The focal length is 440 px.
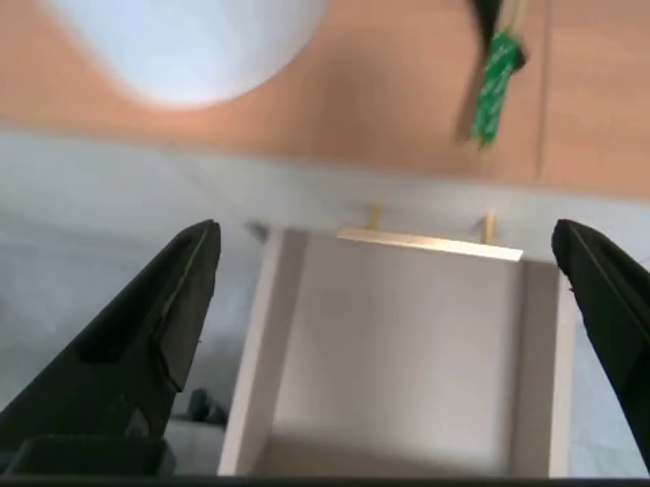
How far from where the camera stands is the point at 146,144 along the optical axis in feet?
0.921

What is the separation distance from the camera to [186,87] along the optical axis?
0.814 ft

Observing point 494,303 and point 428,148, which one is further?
point 494,303

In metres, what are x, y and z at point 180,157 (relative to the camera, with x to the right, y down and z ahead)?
(-0.092, -0.055, 0.292)

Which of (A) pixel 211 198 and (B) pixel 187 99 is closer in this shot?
(B) pixel 187 99

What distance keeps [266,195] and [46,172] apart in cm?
19.7

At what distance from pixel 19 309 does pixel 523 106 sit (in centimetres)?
125.1

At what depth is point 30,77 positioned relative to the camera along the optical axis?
0.303 metres

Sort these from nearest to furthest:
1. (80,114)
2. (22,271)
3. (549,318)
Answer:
(80,114) → (549,318) → (22,271)

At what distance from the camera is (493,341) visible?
609mm

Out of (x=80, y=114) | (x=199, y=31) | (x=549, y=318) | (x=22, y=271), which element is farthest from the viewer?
(x=22, y=271)

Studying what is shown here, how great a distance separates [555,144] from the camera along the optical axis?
0.243m

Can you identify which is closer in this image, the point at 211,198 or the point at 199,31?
the point at 199,31

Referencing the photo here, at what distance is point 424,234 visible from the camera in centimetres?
37.3

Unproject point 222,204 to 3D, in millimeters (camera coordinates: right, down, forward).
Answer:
(-89, -34, 395)

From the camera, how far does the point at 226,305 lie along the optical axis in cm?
105.5

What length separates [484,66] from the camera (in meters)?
0.260

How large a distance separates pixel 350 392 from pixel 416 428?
0.331 ft

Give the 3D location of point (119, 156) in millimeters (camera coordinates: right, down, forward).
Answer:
(-139, -60, 312)

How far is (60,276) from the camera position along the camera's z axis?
1131 mm

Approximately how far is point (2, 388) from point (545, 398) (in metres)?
1.186

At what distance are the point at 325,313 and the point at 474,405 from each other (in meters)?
0.242

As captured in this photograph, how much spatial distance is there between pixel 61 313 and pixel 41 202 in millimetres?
696
